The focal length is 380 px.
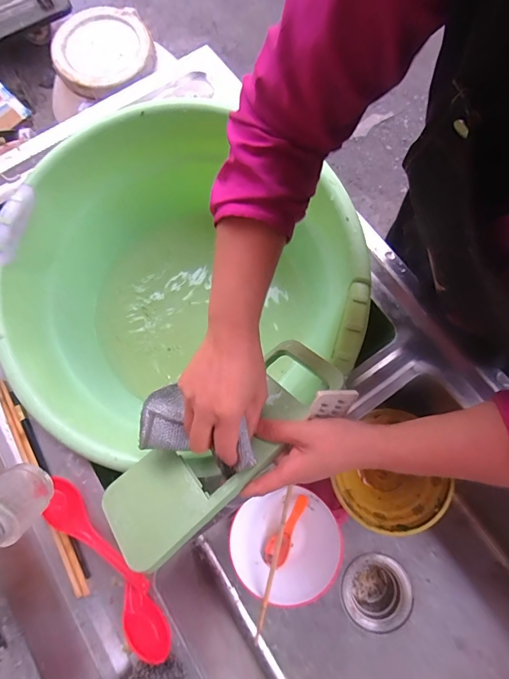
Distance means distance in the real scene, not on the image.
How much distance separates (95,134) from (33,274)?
207mm

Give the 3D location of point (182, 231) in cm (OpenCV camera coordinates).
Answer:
(-12.9, -19.4, 68.2)

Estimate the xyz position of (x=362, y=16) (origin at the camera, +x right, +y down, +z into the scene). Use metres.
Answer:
(0.061, -0.181, 0.213)

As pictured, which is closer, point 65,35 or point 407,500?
point 407,500

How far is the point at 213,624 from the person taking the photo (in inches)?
20.52

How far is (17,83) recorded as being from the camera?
4.614ft

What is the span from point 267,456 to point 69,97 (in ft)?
3.374

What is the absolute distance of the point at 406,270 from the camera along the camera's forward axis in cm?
50.6

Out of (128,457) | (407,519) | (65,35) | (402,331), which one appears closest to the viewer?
(128,457)

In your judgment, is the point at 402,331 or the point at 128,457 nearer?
the point at 128,457

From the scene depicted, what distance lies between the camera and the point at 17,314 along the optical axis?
493mm

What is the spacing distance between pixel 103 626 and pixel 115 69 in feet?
3.557

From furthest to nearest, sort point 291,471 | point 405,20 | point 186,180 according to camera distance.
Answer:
point 186,180 → point 291,471 → point 405,20

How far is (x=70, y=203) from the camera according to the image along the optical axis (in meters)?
0.549

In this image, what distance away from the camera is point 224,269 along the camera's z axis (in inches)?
13.37

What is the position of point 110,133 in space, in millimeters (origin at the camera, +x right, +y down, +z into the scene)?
(-192, -275, 507)

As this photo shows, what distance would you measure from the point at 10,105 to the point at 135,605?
140.4 centimetres

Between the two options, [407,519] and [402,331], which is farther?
[407,519]

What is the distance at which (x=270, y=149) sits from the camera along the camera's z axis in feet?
1.039

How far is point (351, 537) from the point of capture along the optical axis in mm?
640

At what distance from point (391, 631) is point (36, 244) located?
0.787 m

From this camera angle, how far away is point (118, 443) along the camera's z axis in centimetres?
45.9

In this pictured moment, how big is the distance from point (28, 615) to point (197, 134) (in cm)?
64.9
